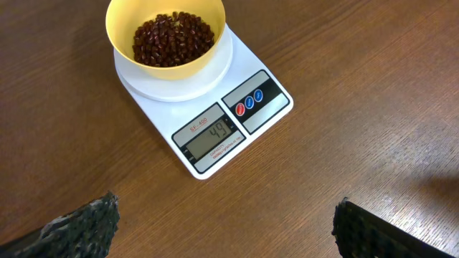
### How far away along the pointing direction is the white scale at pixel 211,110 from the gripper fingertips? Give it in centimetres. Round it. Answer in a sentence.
Depth-wise, along the approach, the white scale at pixel 211,110 lies in front of the fingers by 19 centimetres.

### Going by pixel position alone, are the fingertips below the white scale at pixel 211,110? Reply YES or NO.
YES.

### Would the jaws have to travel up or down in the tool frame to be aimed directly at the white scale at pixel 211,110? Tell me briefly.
The gripper should go down.

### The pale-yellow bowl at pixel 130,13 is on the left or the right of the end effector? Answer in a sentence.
Aligning the TCP with the pale-yellow bowl at pixel 130,13 requires a shift to the left.

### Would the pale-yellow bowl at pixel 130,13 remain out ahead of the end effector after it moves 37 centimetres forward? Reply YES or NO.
NO

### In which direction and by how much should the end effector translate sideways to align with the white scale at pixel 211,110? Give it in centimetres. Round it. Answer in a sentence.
The side offset from the fingertips to the white scale at pixel 211,110 works out to 2 centimetres left.

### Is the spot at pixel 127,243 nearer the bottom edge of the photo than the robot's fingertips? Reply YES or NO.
YES.

